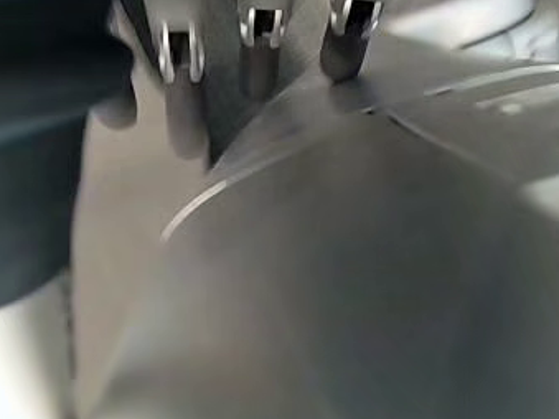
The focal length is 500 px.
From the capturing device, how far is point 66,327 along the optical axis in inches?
2.52

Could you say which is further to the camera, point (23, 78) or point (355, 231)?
point (355, 231)

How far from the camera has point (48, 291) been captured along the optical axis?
2.32 inches

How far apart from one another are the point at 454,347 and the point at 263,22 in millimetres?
110

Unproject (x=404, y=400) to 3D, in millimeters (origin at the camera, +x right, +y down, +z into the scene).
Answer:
(16, 25, 66)

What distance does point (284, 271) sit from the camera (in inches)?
3.34

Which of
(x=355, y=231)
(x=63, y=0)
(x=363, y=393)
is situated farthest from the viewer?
(x=355, y=231)

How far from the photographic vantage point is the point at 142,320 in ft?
0.263

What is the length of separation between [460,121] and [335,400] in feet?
0.215

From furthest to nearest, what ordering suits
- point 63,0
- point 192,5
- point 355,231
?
point 192,5 → point 355,231 → point 63,0

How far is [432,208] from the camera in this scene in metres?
0.089

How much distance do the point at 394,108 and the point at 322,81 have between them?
5.0 cm

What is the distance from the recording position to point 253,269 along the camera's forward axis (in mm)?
87

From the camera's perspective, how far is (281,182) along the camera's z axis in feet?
0.368

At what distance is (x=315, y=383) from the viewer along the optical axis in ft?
0.221

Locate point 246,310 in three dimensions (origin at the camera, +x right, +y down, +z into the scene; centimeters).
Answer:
(-0.5, 1.6, 7.8)

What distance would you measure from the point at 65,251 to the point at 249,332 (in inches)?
1.18

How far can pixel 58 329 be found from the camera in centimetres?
6.2

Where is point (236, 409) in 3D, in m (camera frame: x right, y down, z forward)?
(-0.006, 0.027, 0.067)

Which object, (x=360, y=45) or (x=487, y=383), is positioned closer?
(x=487, y=383)

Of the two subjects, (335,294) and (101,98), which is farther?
(335,294)

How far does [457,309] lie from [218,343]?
0.039 metres

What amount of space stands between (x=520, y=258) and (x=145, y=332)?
0.056 m
